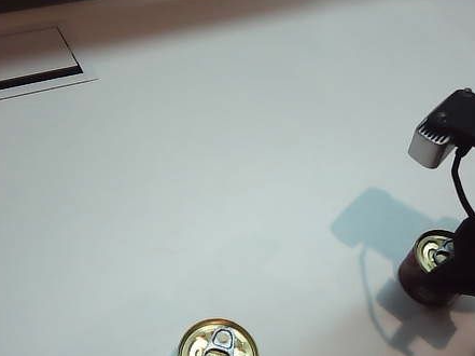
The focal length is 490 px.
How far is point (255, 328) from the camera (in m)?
0.385
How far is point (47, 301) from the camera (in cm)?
38.0
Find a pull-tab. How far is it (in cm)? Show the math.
Position in the image: (219, 354)
Edge pixels: (205, 349), (233, 350)
Size in pixels = √((233 - 205)² + (350 - 349)²) = 28 px
Real size ≈ 1.9 cm
Distance from the camera = focal length · real size / size in pixels = 490 · 1.9 / 28 = 33.2 cm
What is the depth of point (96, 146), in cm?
48.4
